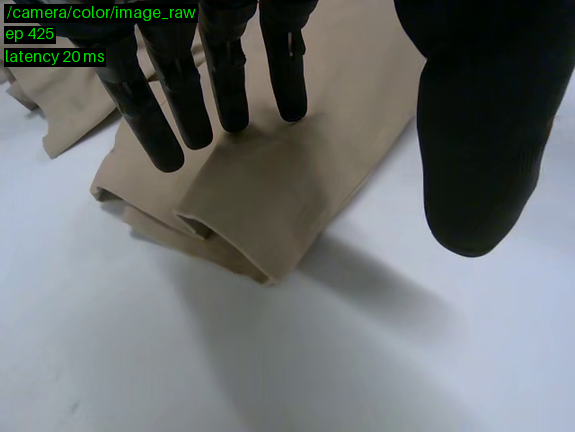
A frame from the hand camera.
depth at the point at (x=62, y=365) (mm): 166
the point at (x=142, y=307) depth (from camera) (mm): 177
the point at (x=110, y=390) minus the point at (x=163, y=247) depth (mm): -40
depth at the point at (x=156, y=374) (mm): 157
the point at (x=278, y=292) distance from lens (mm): 169
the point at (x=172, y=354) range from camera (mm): 161
